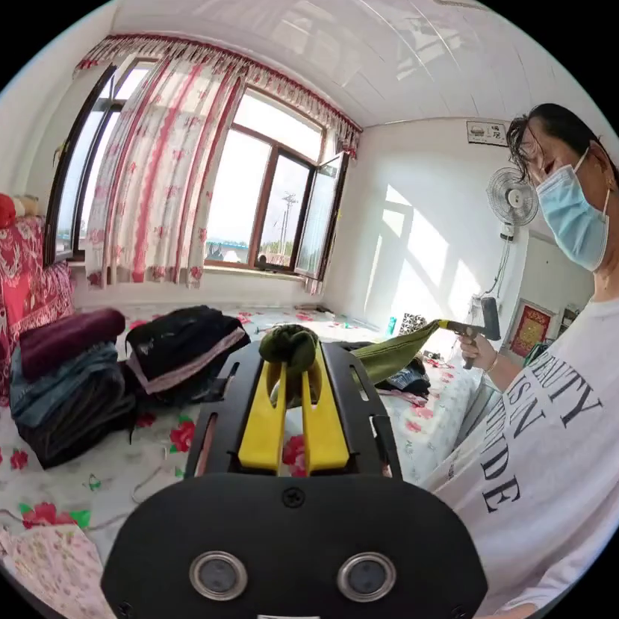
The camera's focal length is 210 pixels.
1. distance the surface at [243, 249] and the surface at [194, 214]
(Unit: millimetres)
About 850 millimetres
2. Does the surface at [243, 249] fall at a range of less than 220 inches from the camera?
Yep
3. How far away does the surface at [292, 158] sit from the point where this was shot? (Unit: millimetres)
About 2658 millimetres
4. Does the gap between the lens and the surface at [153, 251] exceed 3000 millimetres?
Nope
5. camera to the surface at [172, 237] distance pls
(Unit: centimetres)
About 170.9 centimetres
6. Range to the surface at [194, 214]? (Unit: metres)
About 1.797 metres
